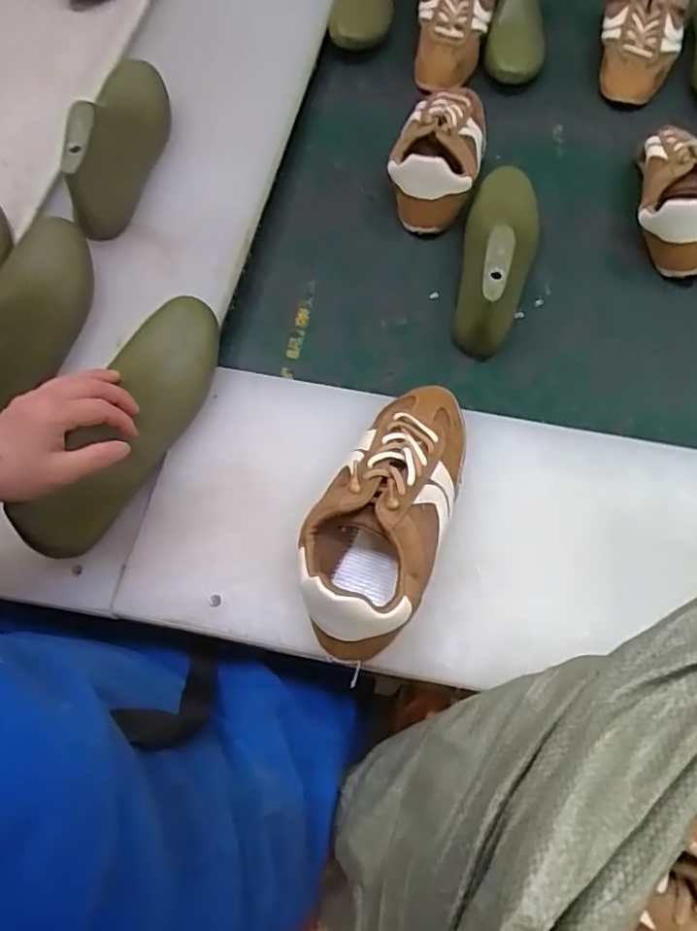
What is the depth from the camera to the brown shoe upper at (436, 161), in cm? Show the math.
Edge pixels: (471, 90), (403, 227)
True size across the view ≈ 18.1 cm
Apparent size = √((471 − 403)² + (227 − 90)²) = 153 px
Focal length ≈ 610 px
Depth = focal length × true size ÷ apparent size = 610 × 18.1 ÷ 153 = 72.2 cm
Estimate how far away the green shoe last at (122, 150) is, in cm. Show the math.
Edge pixels: (150, 63), (76, 222)
True size across the view ≈ 18.5 cm
Apparent size = √((150 − 76)² + (222 − 63)²) = 175 px
Depth = focal length × true size ÷ apparent size = 610 × 18.5 ÷ 175 = 64.5 cm
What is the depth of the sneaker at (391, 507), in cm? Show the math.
Edge pixels: (424, 386), (334, 659)
True size across the view ≈ 22.9 cm
Apparent size = √((424 − 334)² + (659 − 386)²) = 287 px
Depth = focal length × true size ÷ apparent size = 610 × 22.9 ÷ 287 = 48.7 cm
